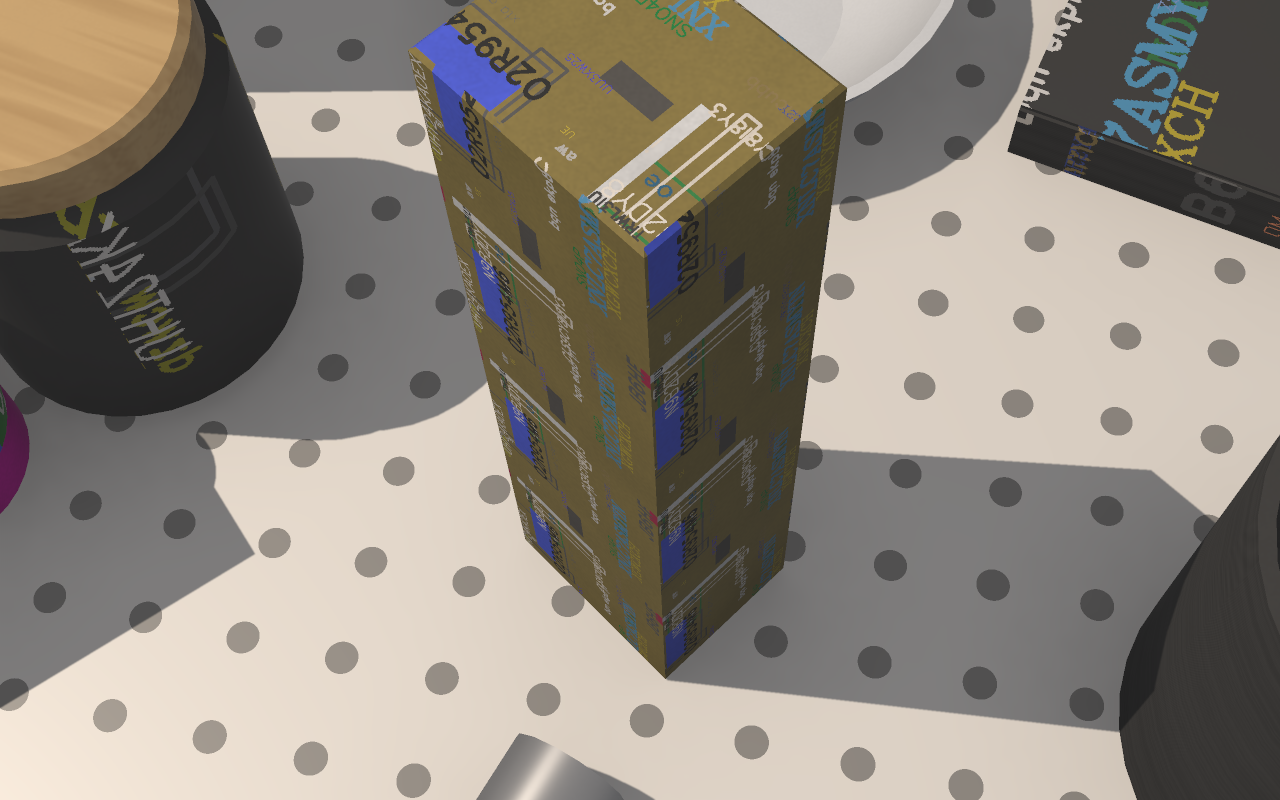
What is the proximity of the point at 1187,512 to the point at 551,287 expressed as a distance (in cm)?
20.0

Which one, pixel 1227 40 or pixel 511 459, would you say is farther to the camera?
pixel 1227 40

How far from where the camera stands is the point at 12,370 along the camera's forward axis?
0.41 meters

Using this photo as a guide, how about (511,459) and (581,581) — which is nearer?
(511,459)

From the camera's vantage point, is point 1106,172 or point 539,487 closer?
point 539,487

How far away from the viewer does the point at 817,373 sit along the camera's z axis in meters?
0.41

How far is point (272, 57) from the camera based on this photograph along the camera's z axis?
17.88 inches

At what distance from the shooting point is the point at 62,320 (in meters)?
0.36

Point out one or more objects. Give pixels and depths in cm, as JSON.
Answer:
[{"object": "box", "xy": [640, 285], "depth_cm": 22.1}]

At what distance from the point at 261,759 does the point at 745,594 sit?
112mm

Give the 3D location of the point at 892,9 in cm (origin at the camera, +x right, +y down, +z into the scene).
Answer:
(6.5, -10.1, 43.8)

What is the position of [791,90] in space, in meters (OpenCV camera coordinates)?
(0.020, -0.041, 0.224)

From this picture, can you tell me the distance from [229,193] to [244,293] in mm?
31

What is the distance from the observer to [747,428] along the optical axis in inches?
11.57

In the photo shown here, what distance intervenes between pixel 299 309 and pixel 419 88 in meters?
0.19

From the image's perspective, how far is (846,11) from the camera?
45.0 cm

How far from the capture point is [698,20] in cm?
22.9

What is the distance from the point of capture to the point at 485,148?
232 mm
